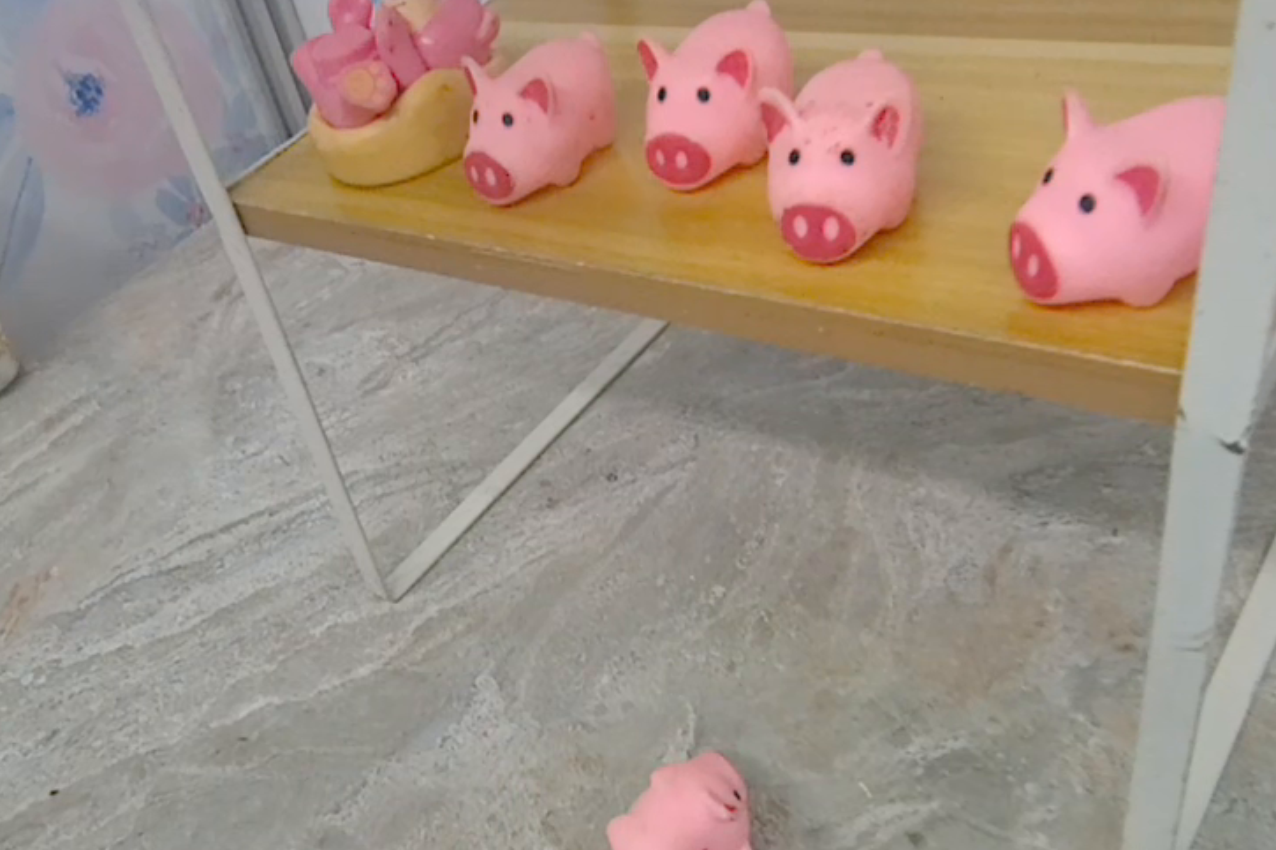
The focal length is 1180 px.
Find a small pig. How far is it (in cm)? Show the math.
Pixel: (849, 129)
Endpoints: (812, 78), (877, 232)
Apparent size = √((877 - 812)² + (232 - 78)²) = 167 px
Actual size ≈ 3.6 cm
Depth = focal length × actual size / apparent size = 1180 × 3.6 / 167 = 25.4 cm
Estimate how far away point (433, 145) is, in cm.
33.5
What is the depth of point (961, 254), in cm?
24.9
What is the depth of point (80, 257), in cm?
77.0
